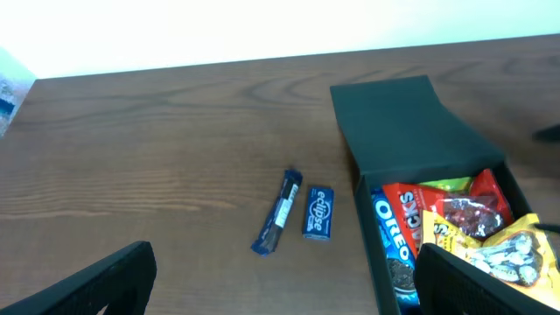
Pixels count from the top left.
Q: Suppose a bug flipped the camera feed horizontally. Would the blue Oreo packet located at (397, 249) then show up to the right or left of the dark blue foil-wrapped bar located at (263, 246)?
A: Left.
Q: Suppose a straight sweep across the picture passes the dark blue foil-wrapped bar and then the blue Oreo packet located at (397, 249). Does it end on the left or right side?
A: Right.
